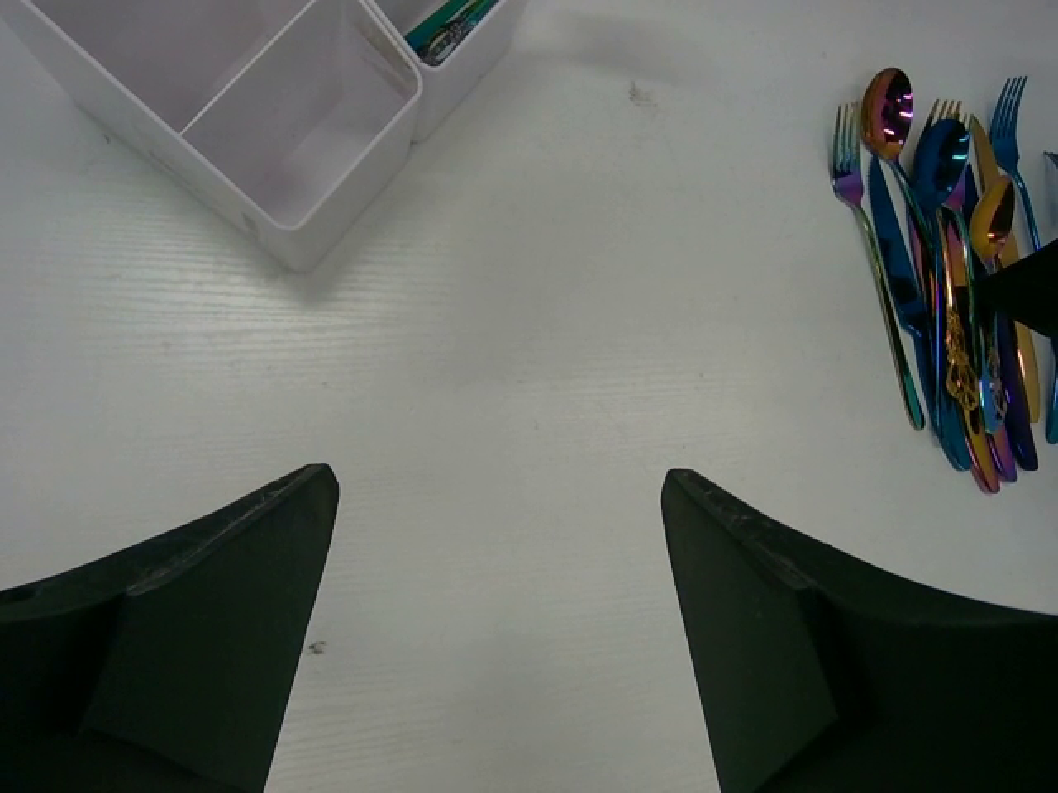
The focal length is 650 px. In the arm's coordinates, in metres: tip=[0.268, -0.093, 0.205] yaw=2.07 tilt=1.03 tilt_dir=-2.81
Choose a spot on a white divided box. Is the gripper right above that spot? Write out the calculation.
White divided box: pixel (285, 108)
Going straight down, the gripper lands at: (412, 484)
Gap right in the picture ≈ -0.067 m
Gap up in the picture ≈ 0.166 m
Picture right, in the arm's axes = (cos(yaw), sin(yaw)) = (cos(2.07), sin(2.07)) = (-0.479, 0.878)
Picture up, in the arm's axes = (-sin(yaw), cos(yaw)) = (-0.878, -0.479)
Move = gap right × picture right + gap up × picture up = -0.067 × (-0.479, 0.878) + 0.166 × (-0.878, -0.479) = (-0.114, -0.138) m
Target = tip + move = (0.268, -0.093) + (-0.114, -0.138) = (0.154, -0.231) m
Length of the move = √((-0.114)² + (-0.138)²) = 0.179 m
Lined up (within 0.02 m)? 0.179 ≥ 0.02, so no
